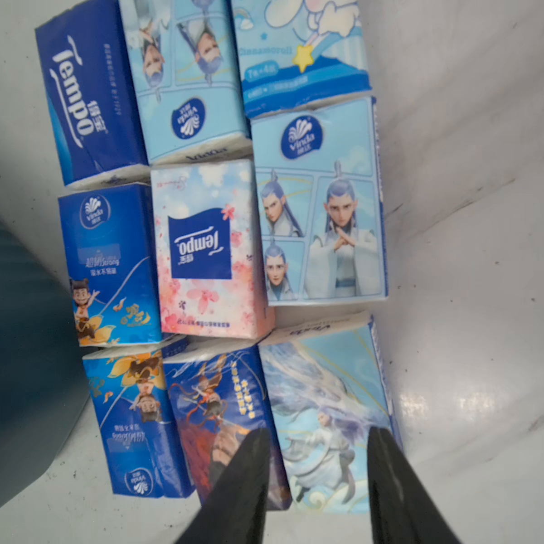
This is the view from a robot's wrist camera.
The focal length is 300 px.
the move, not forward, that aims the claw at the box at [80, 40] (centimeters)? Digits only. Count right and up as positive.

(-11.0, +11.4)

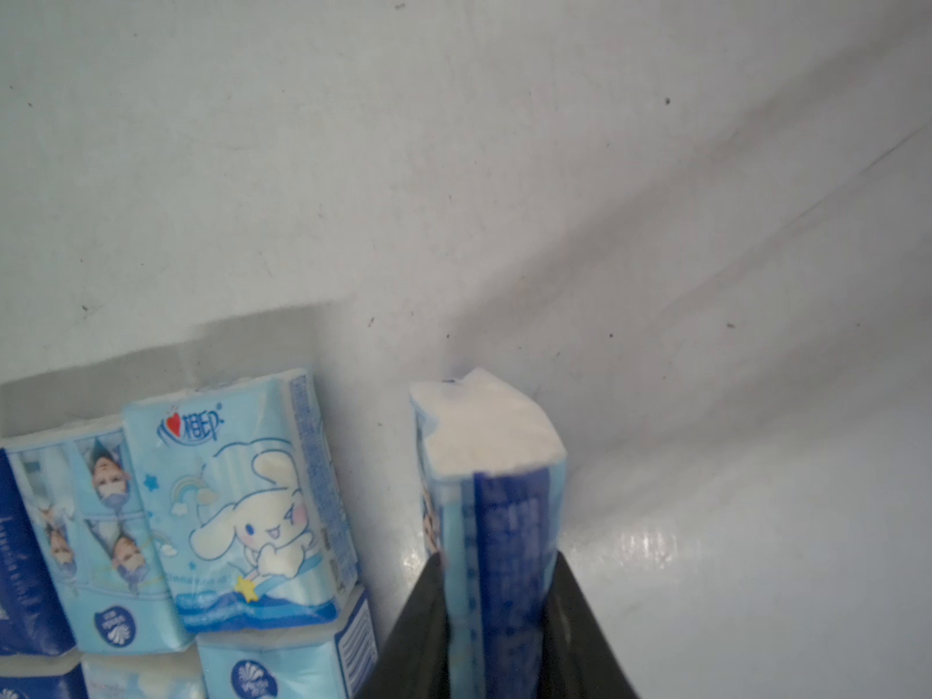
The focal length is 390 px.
the move, not forward, that aims the claw at the blue packet at [70, 464] (centimeters)? Digits only. Use signs: + is right and up.

(-13.6, +0.2)

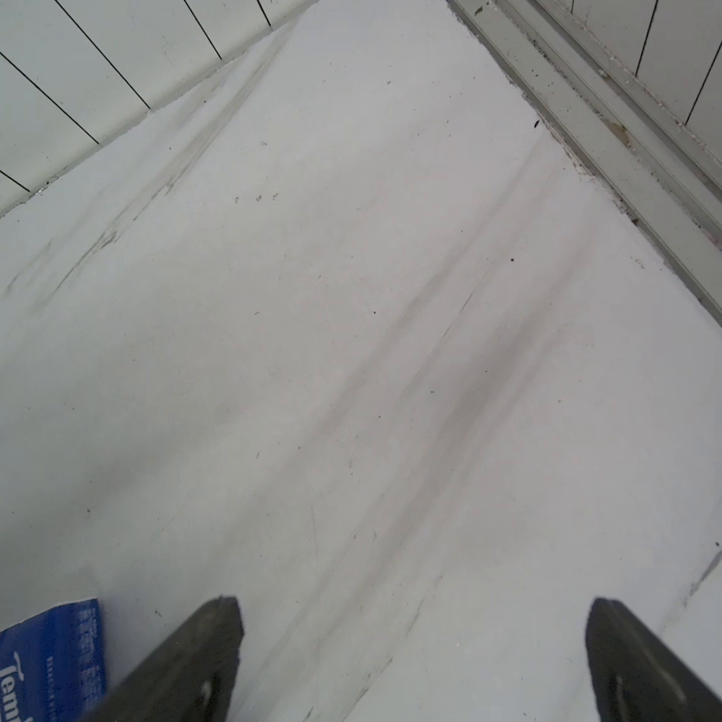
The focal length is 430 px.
the move, not forward, that aims the claw at the dark blue packet at [43, 661] (centimeters)? Digits only. Count right and up as positive.

(-18.4, -12.3)

